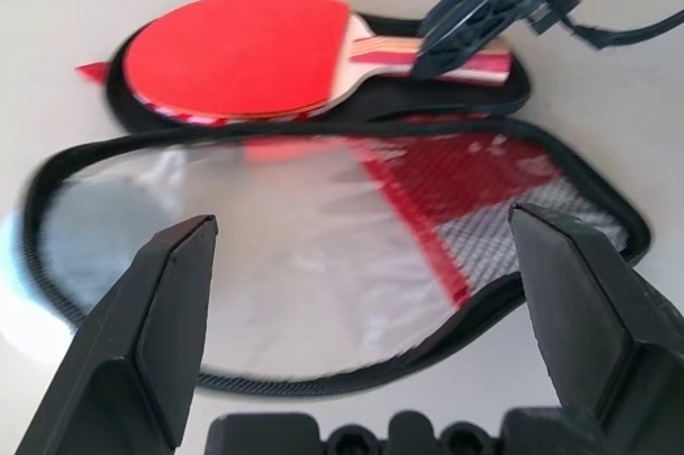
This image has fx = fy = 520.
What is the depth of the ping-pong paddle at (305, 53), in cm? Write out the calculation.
Actual size ≈ 18.8 cm
Edge pixels: (123, 65), (418, 46)
Size in the image = √((418 - 123)² + (65 - 46)²) = 296 px
Distance from the camera = focal length · actual size / size in the image = 520 · 18.8 / 296 = 33.0 cm
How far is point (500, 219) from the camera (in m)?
0.252
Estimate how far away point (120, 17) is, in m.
0.392
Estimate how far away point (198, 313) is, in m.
0.106
